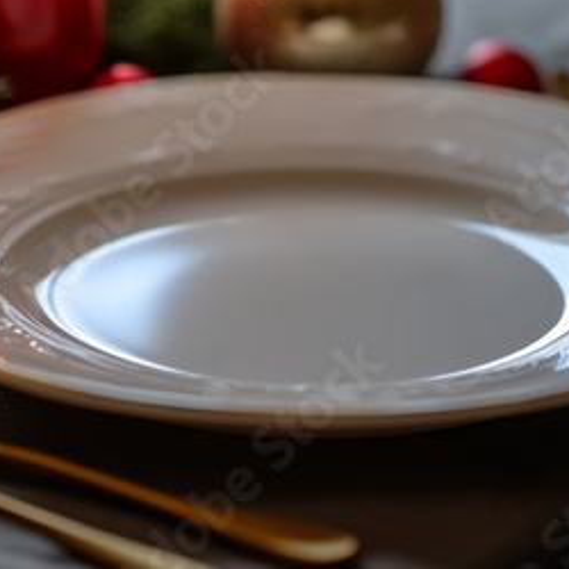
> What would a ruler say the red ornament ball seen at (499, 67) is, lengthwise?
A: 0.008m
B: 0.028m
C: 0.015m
B
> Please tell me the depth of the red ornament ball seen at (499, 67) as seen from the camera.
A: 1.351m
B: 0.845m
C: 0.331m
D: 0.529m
B
